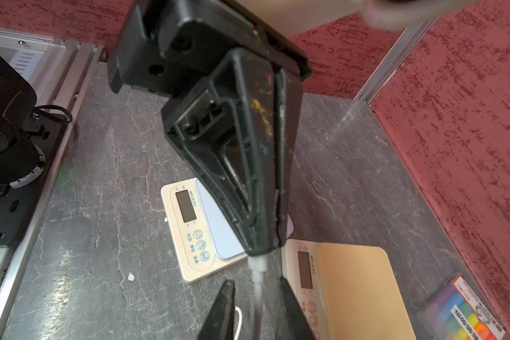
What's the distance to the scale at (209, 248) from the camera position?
0.309 meters

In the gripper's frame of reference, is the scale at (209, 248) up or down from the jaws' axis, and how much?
down 0.145 meters

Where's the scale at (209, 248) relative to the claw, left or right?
left

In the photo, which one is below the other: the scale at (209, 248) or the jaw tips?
the jaw tips

